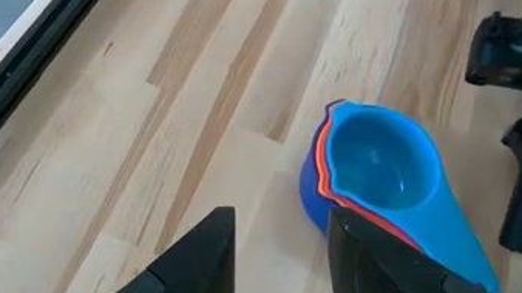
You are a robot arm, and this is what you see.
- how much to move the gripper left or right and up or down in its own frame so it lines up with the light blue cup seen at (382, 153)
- It's 3.1 in right and 2.4 in down in the gripper's frame.
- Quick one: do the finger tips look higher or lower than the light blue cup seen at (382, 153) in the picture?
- The finger tips are lower in the picture.
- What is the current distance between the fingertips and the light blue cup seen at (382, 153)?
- Close to 9.1 in.
